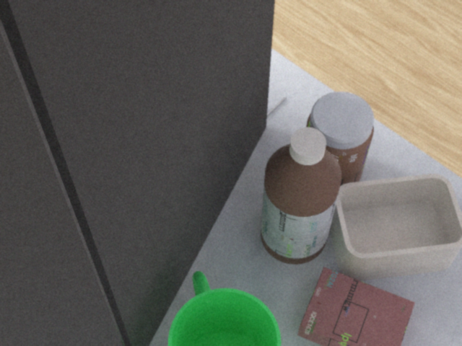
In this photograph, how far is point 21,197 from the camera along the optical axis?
39.6 cm

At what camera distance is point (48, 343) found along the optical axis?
573mm

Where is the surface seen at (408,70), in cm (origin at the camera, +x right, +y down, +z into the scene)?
(45.5, -26.3, 192.3)

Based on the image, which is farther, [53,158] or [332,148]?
[332,148]

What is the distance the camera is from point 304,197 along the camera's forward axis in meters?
0.66

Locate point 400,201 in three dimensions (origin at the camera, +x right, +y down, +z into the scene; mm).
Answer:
(177, 30, 787)

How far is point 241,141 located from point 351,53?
125.8 centimetres

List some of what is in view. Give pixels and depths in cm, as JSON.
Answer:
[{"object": "bin", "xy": [396, 227], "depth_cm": 78.1}, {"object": "jar", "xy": [344, 130], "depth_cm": 72.3}]

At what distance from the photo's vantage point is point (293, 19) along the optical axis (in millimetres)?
2012

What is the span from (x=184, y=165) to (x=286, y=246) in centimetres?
17.4

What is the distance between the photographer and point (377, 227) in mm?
781

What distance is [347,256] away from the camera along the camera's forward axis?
2.363 ft

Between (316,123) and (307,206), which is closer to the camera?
(307,206)

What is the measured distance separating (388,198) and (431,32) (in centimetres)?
132.7

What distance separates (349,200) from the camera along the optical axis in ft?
2.53

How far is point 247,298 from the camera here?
634mm

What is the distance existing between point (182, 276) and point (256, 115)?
183mm

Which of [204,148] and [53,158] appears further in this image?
[204,148]
